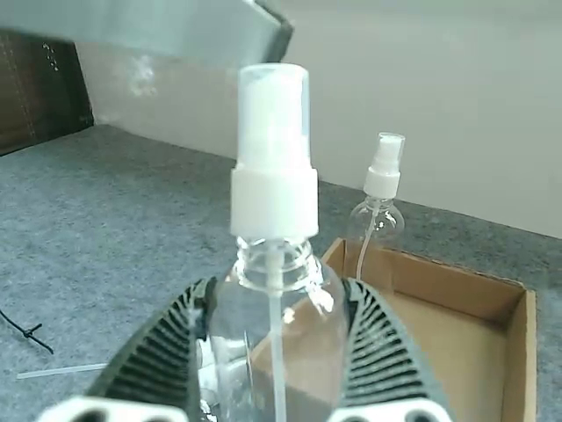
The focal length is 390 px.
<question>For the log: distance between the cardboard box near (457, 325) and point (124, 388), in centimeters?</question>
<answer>approx 29.2 centimeters</answer>
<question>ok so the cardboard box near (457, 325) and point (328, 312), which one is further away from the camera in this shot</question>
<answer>The cardboard box near (457, 325), by depth.</answer>
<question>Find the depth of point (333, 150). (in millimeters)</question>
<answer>Somewhere near 509 millimeters.</answer>
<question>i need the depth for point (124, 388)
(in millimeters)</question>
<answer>Close to 78 millimeters.</answer>
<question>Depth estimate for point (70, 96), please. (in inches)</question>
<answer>It's roughly 26.8 inches from the lens.</answer>
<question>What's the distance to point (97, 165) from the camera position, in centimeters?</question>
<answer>It's about 58.1 centimeters away.</answer>
